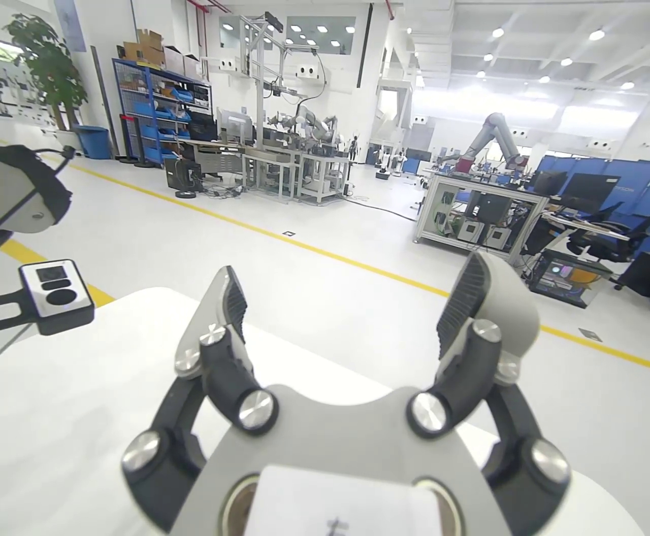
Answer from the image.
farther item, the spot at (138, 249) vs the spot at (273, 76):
The spot at (273, 76)
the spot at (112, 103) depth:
3.58 metres
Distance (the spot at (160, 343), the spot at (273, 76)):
4.83 metres
